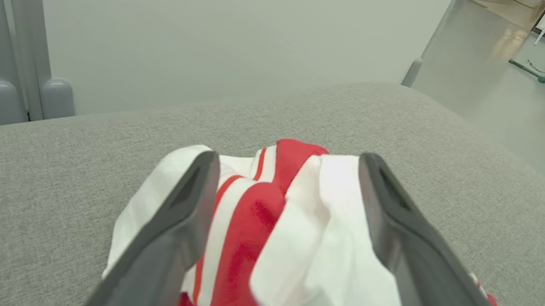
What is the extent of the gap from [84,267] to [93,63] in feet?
1.467

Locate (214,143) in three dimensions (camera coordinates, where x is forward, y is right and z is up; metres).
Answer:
(0.306, -0.051, 0.009)

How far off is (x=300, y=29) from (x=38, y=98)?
1.626 ft

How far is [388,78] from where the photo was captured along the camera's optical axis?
3.404 feet

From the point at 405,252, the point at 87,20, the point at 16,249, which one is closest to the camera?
the point at 405,252

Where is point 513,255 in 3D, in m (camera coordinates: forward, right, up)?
(0.299, 0.210, -0.090)

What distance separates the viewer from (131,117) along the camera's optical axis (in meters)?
0.318

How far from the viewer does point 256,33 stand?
2.220 feet

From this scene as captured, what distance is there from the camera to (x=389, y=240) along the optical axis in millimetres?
81

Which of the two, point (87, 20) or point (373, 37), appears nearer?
point (87, 20)

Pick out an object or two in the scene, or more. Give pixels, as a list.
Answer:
- bunched cloth (278, 269)

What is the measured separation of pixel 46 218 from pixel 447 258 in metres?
0.219

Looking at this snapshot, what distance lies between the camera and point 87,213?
0.716 ft

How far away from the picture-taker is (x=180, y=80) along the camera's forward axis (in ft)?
2.140

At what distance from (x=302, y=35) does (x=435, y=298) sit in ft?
2.411

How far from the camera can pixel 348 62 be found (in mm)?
892

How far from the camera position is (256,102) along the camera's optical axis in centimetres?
39.3

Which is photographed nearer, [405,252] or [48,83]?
[405,252]
